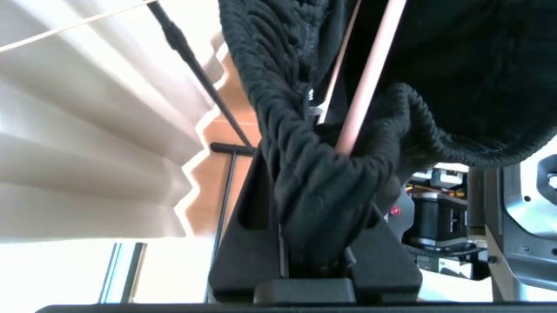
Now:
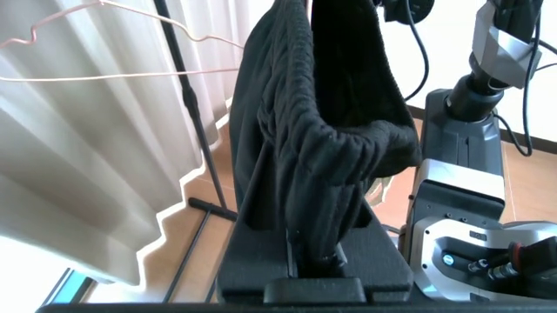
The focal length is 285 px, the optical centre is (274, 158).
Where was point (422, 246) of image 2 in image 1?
[519, 175]
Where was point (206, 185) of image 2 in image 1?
[224, 126]
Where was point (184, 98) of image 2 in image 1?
[169, 39]
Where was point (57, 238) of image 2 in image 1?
[90, 224]
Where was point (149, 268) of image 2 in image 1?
[191, 219]
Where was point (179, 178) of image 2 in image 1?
[194, 126]
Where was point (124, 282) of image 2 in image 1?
[171, 237]
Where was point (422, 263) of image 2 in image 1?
[523, 195]
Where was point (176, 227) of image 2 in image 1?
[205, 175]
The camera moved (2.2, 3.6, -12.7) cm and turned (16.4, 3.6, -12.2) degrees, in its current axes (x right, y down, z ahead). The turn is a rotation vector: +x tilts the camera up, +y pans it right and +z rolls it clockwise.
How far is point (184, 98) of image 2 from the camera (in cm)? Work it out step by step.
Same point in image 1: (169, 39)
Lens distortion: small
Without the rotation = (169, 39) rotated by (-16.4, -3.6, 12.2) degrees = (176, 105)
Parallax in x = 176 - 184 = -8 px, too small to triangulate
Estimated depth: about 69.8 cm
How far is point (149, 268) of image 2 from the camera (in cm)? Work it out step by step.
Same point in image 1: (191, 219)
Lens distortion: small
Without the rotation = (191, 219) rotated by (-16.4, -3.6, 12.2) degrees = (140, 290)
Parallax in y = 290 - 268 = 22 px
Pixels from centre = 290 - 158 = 132 px
Depth = (focal length * move down - pixels from centre * move ahead) / parallax = (285 * 3.6 - 132 * (-12.7)) / 22 = (1026 - (-1676.4)) / 22 = 2702.4 / 22 = 122.8 cm
